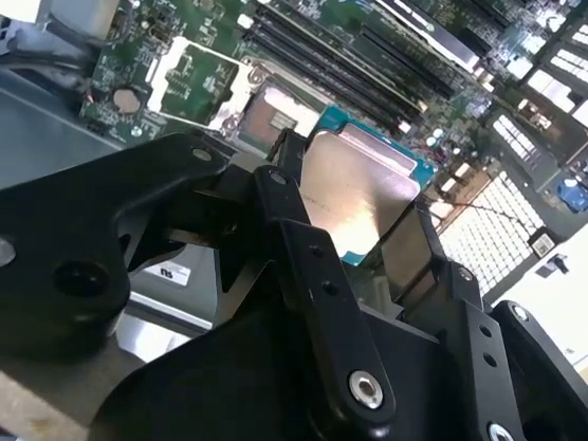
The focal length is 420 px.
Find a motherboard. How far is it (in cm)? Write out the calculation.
Location: (238, 41)
Opposite edges: (100, 56), (532, 56)
Apparent size = 532 - 100 = 432 px
Real size ≈ 33.5 cm
Depth = focal length × real size / apparent size = 420 × 33.5 / 432 = 32.6 cm
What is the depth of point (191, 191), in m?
0.096
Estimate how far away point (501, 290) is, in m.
0.266
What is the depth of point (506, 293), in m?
0.256
